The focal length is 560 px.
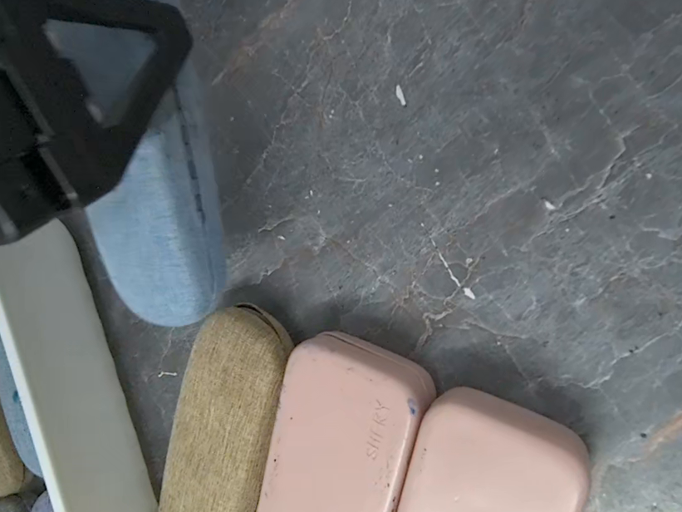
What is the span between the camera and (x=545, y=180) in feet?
0.748

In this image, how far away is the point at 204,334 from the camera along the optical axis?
29.0cm

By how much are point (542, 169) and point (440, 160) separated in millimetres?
45

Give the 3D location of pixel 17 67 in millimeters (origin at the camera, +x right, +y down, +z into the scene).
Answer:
(-98, -52, 182)

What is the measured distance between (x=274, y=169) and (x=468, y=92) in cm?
10.6

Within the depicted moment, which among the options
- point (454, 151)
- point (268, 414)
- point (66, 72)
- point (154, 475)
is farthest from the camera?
point (154, 475)

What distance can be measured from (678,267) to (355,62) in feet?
0.535

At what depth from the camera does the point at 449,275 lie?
0.821 ft

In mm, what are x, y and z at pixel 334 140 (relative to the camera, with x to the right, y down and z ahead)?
(-2, -51, 278)

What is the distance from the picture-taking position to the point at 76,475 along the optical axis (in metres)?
0.295

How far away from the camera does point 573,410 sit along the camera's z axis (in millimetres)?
224

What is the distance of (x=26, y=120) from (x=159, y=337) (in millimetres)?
181

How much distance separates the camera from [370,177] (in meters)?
0.269

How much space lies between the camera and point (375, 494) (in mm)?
239

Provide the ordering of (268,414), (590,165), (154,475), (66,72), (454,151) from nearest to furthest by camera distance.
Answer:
(66,72) < (590,165) < (454,151) < (268,414) < (154,475)

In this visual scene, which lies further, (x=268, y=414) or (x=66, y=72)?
(x=268, y=414)

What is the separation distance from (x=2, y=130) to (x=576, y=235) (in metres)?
0.204

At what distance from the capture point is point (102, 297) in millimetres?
367

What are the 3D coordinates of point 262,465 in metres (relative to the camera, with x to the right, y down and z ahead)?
(-0.039, 0.098, 0.275)

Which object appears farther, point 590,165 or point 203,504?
point 203,504

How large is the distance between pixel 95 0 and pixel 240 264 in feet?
0.450

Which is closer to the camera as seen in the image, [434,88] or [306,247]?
[434,88]

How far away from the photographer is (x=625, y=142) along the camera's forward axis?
0.213 meters
